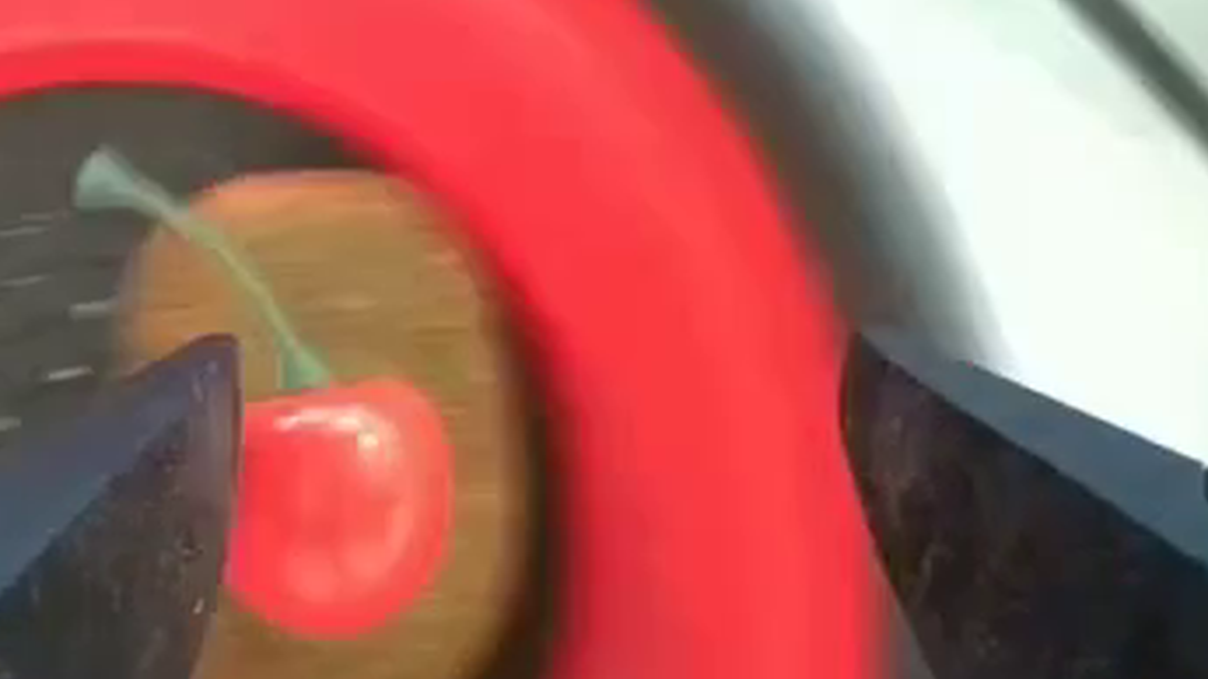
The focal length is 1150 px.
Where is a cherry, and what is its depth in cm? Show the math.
Position in the image: (330, 495)
Opposite edges: (341, 386), (341, 635)
Span in pixels = 635 − 386 = 249 px
Actual span ≈ 3.0 cm
Distance = focal length × actual span ÷ span in pixels = 1150 × 3.0 ÷ 249 = 13.9 cm
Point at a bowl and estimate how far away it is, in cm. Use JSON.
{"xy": [712, 449], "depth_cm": 15.2}
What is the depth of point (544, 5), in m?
0.156
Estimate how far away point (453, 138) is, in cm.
16.7
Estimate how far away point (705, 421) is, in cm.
15.3
